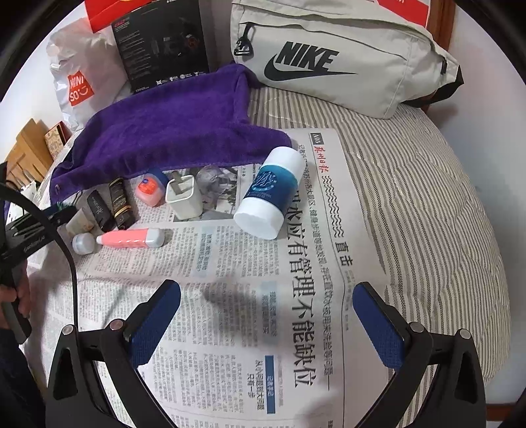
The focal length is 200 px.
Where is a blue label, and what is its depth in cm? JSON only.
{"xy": [274, 184], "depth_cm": 14.8}
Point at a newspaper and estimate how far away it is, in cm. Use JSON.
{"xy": [265, 342], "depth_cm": 12.4}
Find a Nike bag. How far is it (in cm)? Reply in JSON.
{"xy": [346, 70], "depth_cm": 21.0}
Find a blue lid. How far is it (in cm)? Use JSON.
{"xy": [154, 171], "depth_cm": 18.2}
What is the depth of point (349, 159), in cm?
20.7
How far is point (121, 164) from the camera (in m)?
0.188
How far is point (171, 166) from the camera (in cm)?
20.2
